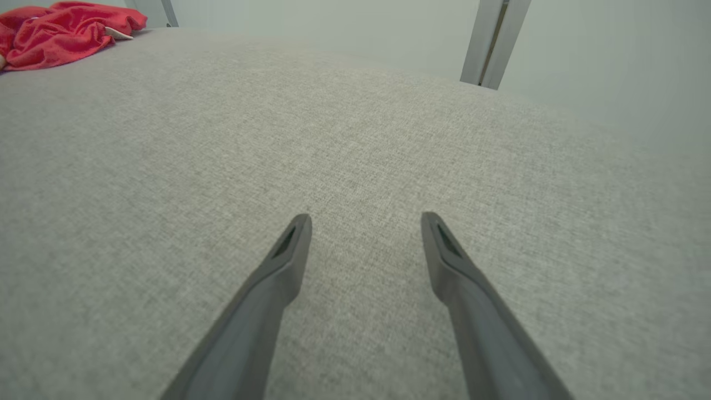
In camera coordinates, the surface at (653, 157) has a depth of 17.0 centimetres.
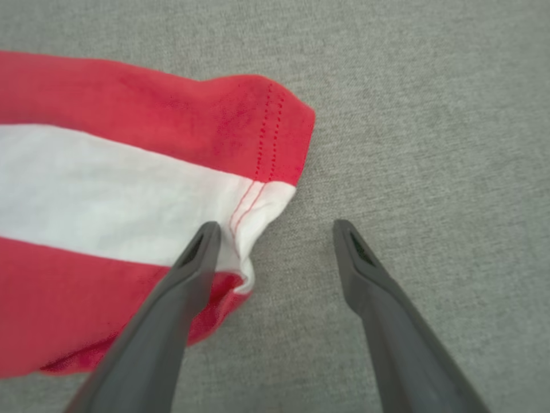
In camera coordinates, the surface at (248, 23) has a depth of 13.2 centimetres.
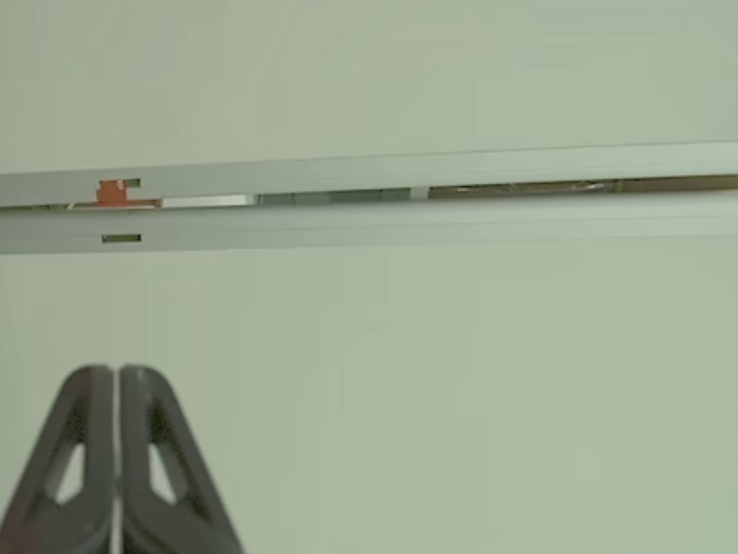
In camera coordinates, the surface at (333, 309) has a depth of 81.5 centimetres.
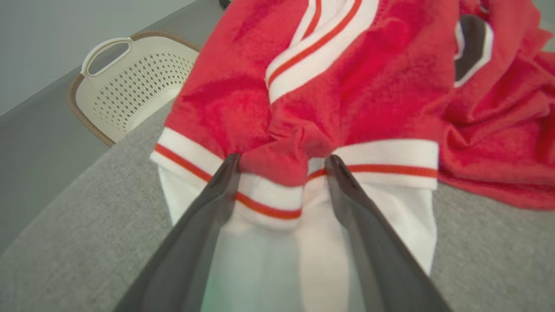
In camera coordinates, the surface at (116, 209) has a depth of 10.8 centimetres.
